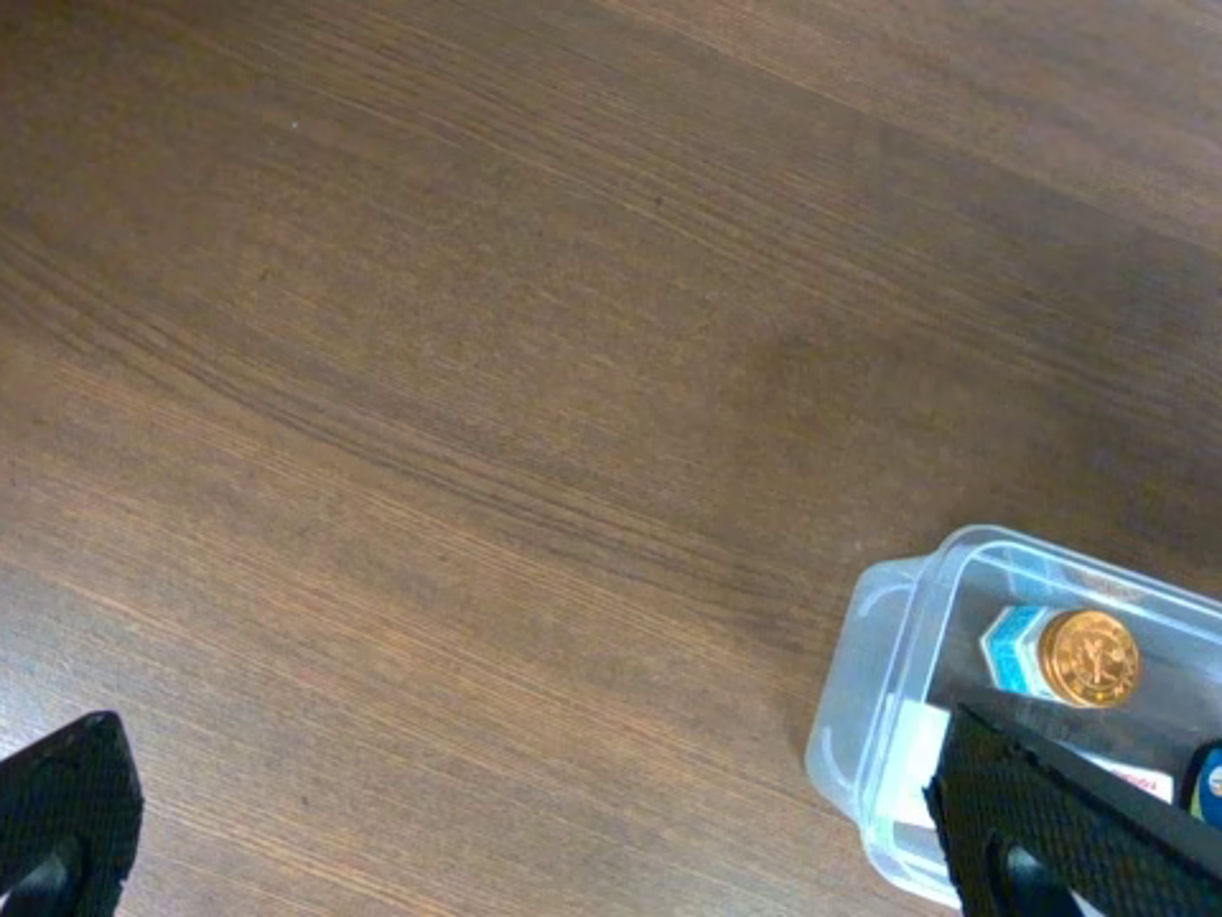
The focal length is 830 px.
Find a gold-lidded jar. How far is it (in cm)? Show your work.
Location: (1088, 645)
Edges: (1039, 658), (1139, 658)
Span in the image = 1139 - 1039 = 100 px
Real span ≈ 4.2 cm
Depth = focal length × real span / span in the image = 830 × 4.2 / 100 = 34.9 cm
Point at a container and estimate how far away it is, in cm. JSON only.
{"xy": [1218, 671], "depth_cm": 39.5}
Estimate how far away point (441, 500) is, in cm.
39.4
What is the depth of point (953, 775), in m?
0.09
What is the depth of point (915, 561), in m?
0.37
